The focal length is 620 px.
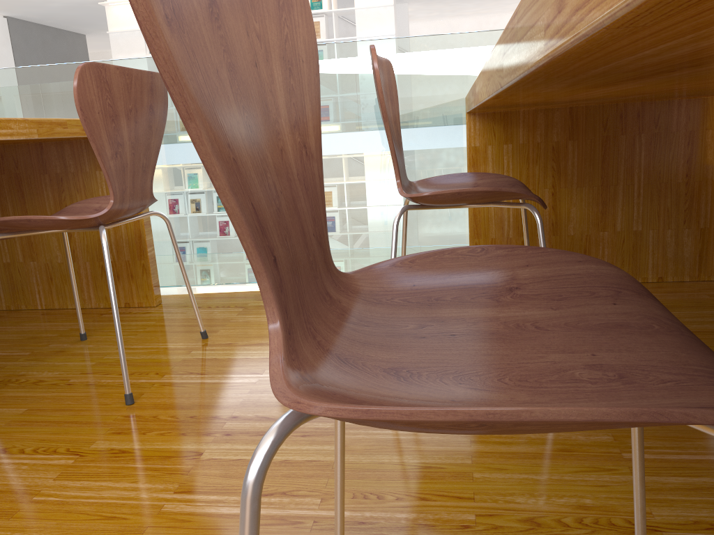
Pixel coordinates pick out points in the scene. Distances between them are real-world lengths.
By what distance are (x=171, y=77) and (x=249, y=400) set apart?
1.05 metres

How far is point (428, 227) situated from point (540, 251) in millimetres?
1427

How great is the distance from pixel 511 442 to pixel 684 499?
27 centimetres

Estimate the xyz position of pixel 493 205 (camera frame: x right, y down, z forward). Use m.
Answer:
(0.30, -0.14, 1.38)

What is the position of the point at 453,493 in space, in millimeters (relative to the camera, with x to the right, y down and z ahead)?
(142, 333, 910)

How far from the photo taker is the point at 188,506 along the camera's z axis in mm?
922

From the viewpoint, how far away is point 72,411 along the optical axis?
1.28 meters

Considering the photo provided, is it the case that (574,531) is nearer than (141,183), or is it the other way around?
(574,531)

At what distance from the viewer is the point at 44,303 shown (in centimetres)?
210

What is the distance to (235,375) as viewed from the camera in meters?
1.42

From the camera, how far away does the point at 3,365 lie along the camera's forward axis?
5.19ft

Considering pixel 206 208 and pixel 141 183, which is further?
pixel 206 208

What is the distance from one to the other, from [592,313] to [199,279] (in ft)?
5.89

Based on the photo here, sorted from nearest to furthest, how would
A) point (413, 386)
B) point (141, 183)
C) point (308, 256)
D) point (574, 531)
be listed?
point (413, 386) < point (308, 256) < point (574, 531) < point (141, 183)

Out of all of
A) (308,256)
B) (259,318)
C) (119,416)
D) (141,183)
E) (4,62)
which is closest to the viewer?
(308,256)

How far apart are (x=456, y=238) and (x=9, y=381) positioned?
1.35 meters

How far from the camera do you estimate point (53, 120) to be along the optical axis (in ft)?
5.07

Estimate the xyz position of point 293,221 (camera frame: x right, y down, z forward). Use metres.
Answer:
(-0.05, -0.03, 0.47)

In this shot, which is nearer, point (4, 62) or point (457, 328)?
point (457, 328)

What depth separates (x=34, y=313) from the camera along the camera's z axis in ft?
6.79

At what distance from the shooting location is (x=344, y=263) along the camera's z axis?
2100 mm

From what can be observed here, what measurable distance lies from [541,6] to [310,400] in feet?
0.76

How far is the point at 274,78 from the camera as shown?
0.50 meters
